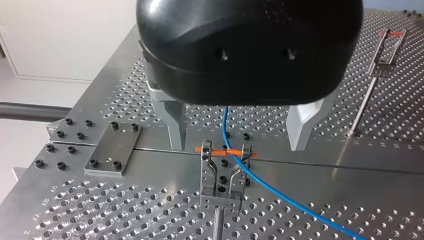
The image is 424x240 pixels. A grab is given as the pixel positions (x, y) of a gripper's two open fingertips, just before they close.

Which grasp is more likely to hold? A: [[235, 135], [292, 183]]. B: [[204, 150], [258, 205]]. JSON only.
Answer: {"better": "B", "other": "misses"}

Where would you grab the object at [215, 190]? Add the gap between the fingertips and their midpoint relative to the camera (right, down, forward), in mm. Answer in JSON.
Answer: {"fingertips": [[188, 177], [261, 182]], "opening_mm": 51, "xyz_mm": [7, 36, 215]}

